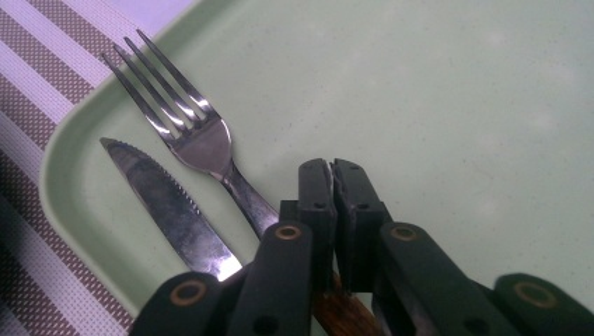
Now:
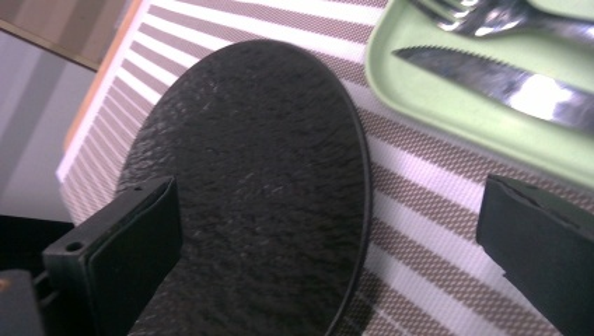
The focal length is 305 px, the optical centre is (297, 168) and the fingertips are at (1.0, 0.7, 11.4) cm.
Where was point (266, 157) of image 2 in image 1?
out of view
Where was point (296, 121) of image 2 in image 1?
out of view
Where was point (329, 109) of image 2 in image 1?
out of view
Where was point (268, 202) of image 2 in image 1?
out of view
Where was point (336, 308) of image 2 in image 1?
out of view
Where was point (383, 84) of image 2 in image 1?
[67, 180]
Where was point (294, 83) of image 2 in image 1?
out of view
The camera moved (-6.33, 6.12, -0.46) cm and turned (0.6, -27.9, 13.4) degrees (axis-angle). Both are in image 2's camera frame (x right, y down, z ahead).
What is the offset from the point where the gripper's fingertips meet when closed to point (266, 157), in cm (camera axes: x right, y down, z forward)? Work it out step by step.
In image 1: out of view, so can't triangulate
Depth by eye ≈ 17.9 cm
Right of the camera = (x - centre x) * depth / focal length = (266 - 297) * 17.9 / 305 = -1.8 cm
Down from the camera = (y - centre y) * depth / focal length = (157 - 168) * 17.9 / 305 = -0.6 cm
From the fingertips = (right, down, depth) - fingertips = (-1.8, -0.6, 17.9) - (1.0, 0.7, 11.4) = (-2.8, -1.3, 6.5) cm
Would the fingertips close on that exact spot? no
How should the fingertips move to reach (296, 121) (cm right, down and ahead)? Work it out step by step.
In image 1: out of view, so can't triangulate
Depth by eye ≈ 16.7 cm
Right of the camera = (x - centre x) * depth / focal length = (296 - 297) * 16.7 / 305 = -0.1 cm
Down from the camera = (y - centre y) * depth / focal length = (121 - 168) * 16.7 / 305 = -2.6 cm
From the fingertips = (right, down, depth) - fingertips = (-0.1, -2.6, 16.7) - (1.0, 0.7, 11.4) = (-1.1, -3.3, 5.3) cm
Would the fingertips close on that exact spot? no
